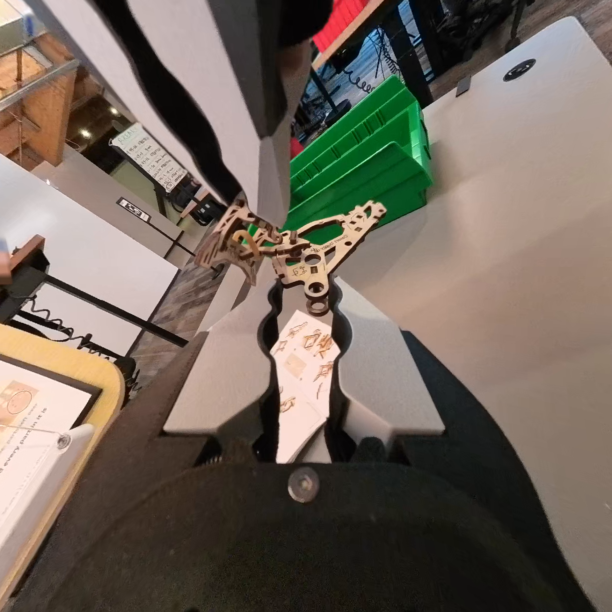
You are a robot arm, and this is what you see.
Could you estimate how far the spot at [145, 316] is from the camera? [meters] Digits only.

4.20

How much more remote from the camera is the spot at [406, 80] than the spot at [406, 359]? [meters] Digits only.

1.24

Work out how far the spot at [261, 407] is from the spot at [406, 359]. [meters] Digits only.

0.05

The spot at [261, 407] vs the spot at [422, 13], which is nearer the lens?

spot at [261, 407]

